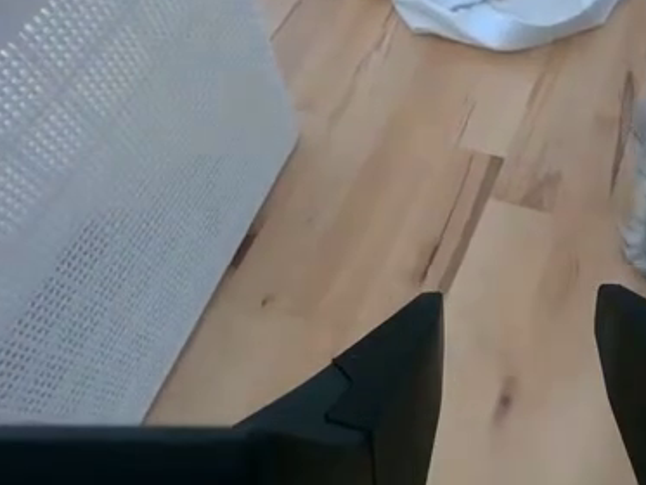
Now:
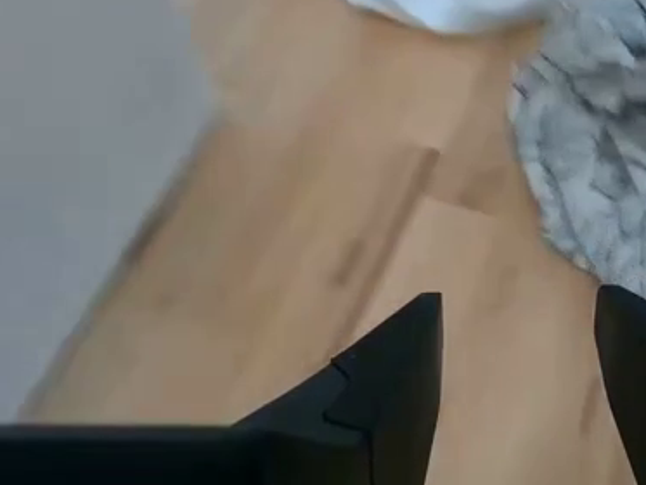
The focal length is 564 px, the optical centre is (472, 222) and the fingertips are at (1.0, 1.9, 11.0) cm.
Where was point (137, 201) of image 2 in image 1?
[239, 214]
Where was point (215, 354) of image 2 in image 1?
[311, 346]
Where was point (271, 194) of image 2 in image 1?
[351, 204]
